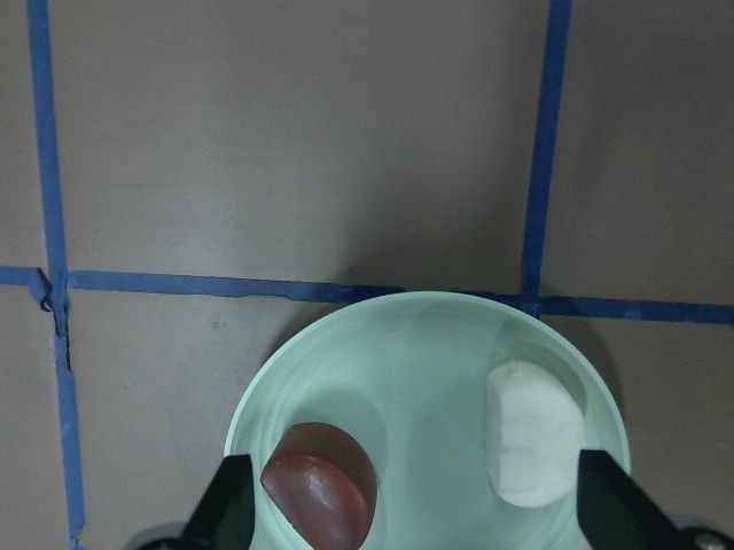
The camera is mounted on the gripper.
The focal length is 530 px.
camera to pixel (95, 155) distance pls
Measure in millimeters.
256
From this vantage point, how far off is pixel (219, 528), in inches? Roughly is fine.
5
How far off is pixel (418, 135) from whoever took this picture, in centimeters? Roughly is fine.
25
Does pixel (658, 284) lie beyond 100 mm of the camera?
Yes
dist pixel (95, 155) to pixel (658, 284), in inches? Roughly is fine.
11
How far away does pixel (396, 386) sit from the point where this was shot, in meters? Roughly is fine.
0.27
